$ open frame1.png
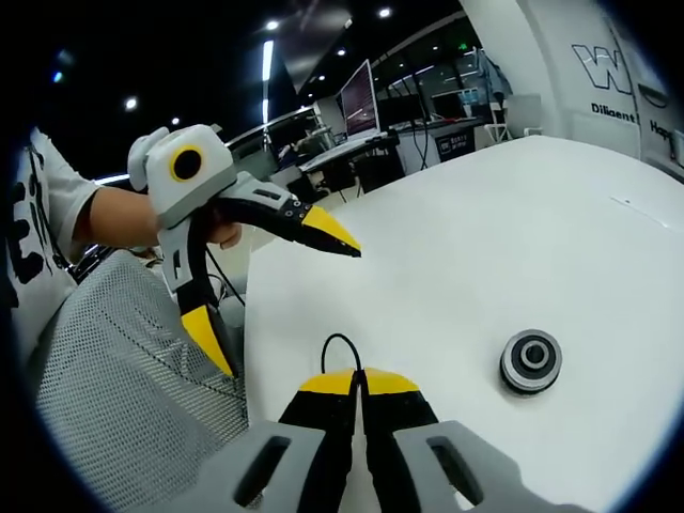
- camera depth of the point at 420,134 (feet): 5.6
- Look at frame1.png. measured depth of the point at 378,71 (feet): 10.8
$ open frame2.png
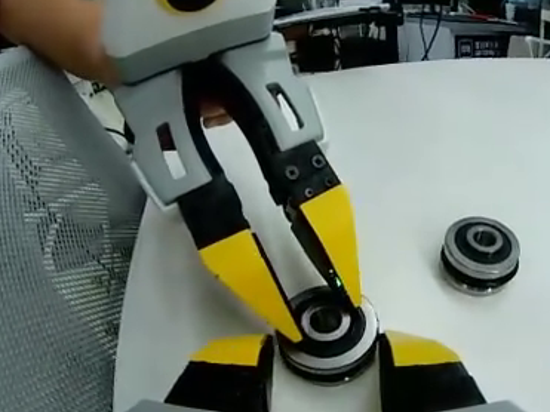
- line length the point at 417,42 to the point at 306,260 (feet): 7.1
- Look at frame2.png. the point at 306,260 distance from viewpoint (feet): 0.6
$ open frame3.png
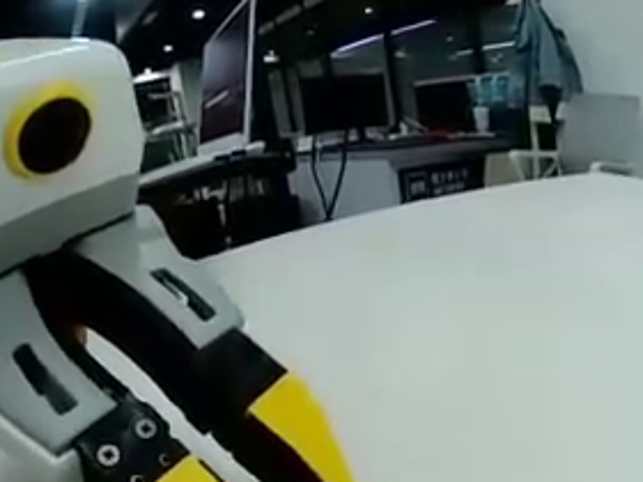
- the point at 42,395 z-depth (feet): 0.3
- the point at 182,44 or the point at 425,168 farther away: point at 182,44
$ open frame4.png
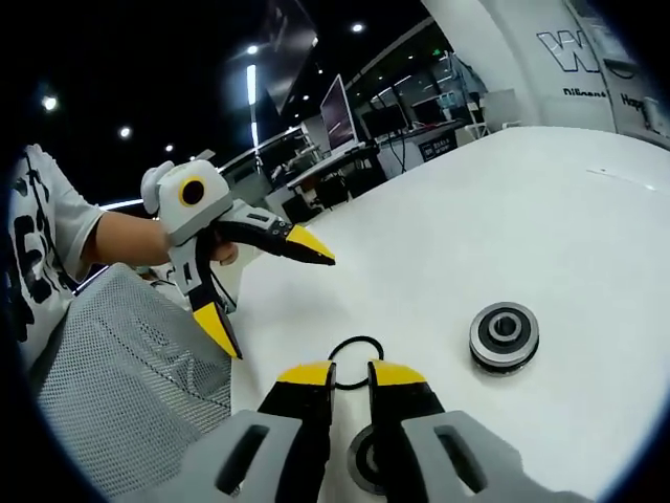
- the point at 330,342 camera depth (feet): 0.6
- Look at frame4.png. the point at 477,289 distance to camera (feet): 0.5
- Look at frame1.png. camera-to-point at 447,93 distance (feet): 7.4
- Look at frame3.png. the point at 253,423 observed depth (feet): 0.4
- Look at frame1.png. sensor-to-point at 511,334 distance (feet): 0.4
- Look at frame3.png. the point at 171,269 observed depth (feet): 0.5
